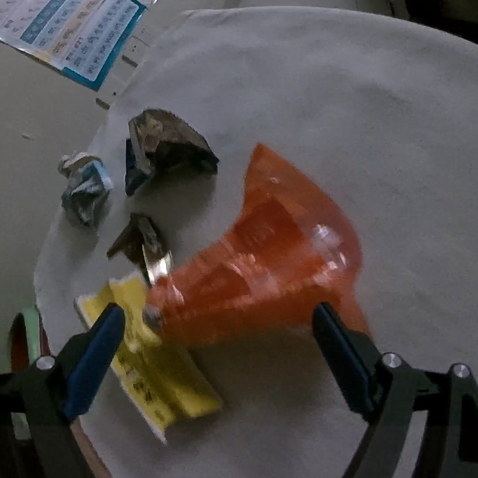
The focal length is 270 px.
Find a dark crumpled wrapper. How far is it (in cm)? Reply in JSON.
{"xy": [163, 145], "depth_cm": 19.8}
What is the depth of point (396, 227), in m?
0.127
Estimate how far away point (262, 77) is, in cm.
20.9
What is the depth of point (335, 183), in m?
0.154
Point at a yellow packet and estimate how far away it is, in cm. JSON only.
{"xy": [155, 367], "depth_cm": 15.3}
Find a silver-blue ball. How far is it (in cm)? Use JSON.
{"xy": [86, 189], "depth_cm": 28.4}
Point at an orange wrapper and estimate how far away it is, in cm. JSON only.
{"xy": [274, 264], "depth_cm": 12.5}
